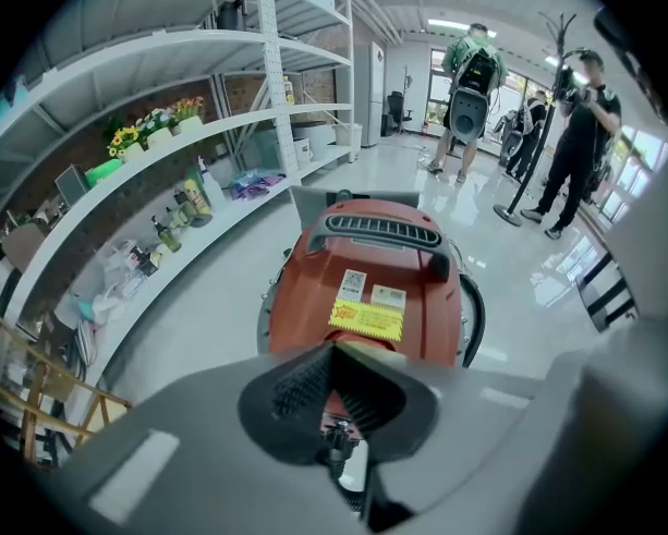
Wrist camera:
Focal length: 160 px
What's the distance to the spot at pixel (290,278) from the camera position? Report lengths in meters. Just the number. 0.162
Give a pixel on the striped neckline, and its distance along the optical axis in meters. Striped neckline not visible
What depth does the camera see the spot at pixel (254,247) at? Report lengths in meters. Just the number. 0.819
